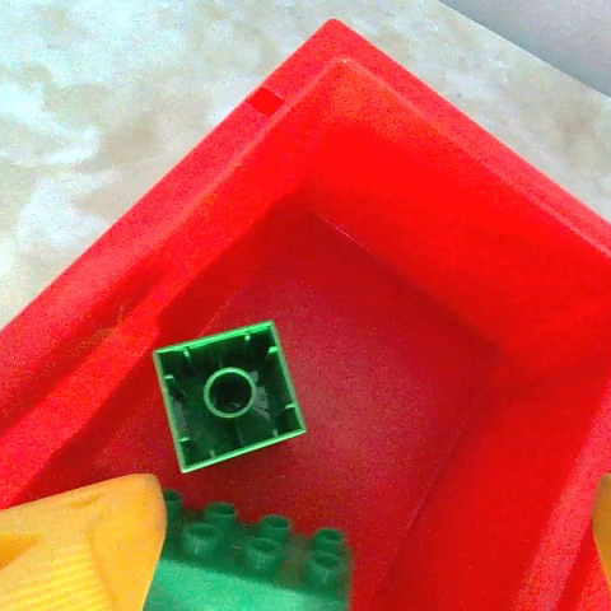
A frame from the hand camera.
fingertips to the overturned green square lego located at <231, 396> (mm): 66
closer_to_gripper the red tray located at <479, 191> or the studded green lego located at <251, 555>: studded green lego
